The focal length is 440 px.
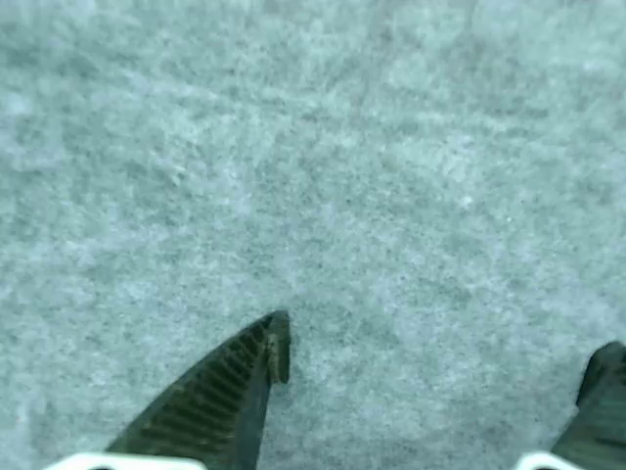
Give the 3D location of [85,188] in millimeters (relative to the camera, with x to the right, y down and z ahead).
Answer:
(-62, -12, 114)

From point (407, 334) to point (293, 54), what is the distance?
7.8cm

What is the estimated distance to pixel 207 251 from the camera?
117 millimetres

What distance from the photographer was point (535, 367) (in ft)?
0.396

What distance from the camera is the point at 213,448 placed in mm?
78

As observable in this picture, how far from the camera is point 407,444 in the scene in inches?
4.90

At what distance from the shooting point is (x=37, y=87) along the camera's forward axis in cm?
11.0

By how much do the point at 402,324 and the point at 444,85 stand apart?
0.062m

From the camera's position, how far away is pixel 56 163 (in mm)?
113

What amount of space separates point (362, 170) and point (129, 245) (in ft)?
0.210

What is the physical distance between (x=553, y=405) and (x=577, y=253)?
4.3cm

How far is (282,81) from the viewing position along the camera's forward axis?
0.360 feet

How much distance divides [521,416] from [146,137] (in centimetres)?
12.6

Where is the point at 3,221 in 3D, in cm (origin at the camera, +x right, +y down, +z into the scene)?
(-8.4, -0.4, 11.6)

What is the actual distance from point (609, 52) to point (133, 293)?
136 millimetres

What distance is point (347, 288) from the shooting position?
0.118 metres

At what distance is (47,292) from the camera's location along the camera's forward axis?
119mm

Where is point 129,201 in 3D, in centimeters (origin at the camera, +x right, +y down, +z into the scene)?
(-5.1, -0.9, 11.5)
